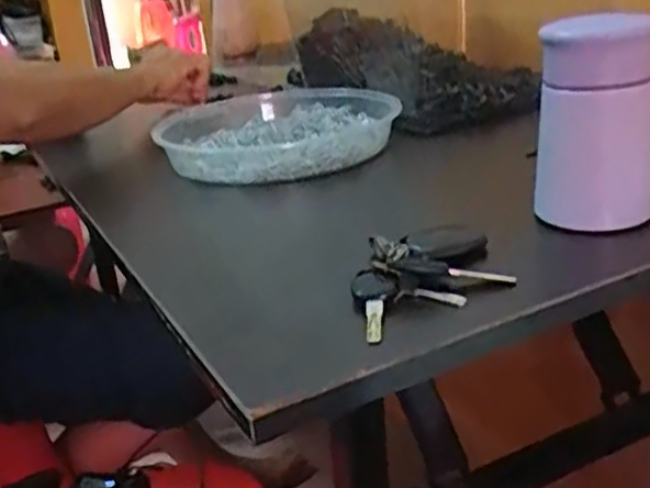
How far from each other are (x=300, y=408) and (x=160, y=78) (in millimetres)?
761

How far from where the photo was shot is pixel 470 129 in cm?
79.8

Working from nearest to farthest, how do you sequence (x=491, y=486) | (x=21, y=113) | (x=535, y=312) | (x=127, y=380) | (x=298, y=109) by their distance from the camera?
(x=535, y=312), (x=491, y=486), (x=21, y=113), (x=298, y=109), (x=127, y=380)

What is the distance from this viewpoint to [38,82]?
750 millimetres

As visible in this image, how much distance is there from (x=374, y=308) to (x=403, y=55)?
522mm

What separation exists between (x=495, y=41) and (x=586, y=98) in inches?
31.80

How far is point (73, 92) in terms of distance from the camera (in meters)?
0.749

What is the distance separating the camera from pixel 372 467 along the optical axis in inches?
22.76

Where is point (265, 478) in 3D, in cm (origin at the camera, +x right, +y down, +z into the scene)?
(-11.4, 44.7, 144.8)

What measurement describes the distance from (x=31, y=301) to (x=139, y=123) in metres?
0.258

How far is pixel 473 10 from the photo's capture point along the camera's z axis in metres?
1.212

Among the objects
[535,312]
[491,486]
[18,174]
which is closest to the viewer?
[535,312]

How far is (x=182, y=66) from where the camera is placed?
3.396 feet

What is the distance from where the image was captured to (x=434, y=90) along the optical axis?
32.64 inches

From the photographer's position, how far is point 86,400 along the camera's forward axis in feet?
3.051

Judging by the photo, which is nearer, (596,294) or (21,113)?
(596,294)

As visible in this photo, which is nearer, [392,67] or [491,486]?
[491,486]

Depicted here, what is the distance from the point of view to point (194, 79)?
107.5cm

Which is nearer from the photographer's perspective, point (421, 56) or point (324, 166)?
point (324, 166)

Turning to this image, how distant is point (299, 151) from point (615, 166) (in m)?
0.292

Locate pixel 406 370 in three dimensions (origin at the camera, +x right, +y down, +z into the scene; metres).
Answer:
(0.040, 0.063, 0.378)

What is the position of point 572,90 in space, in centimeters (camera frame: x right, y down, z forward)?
(15.8, -9.8, 49.1)

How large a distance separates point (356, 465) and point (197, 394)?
0.445m
